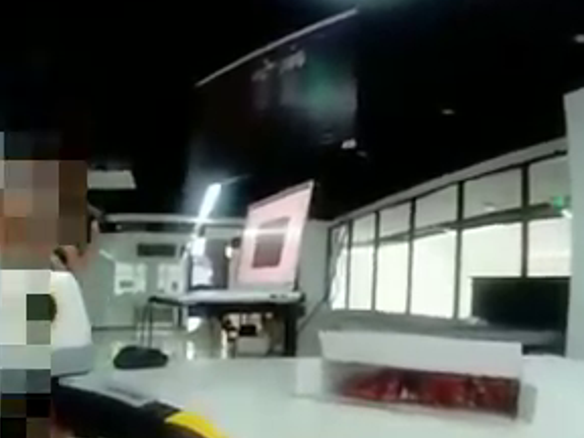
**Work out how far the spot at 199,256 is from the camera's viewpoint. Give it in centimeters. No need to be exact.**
521 cm

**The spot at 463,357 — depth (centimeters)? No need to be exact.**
42 cm

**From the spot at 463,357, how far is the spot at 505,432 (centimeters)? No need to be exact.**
10 cm

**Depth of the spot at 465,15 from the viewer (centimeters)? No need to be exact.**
233 cm

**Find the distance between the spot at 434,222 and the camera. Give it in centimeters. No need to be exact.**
466 cm

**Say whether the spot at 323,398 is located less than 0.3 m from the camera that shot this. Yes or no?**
no

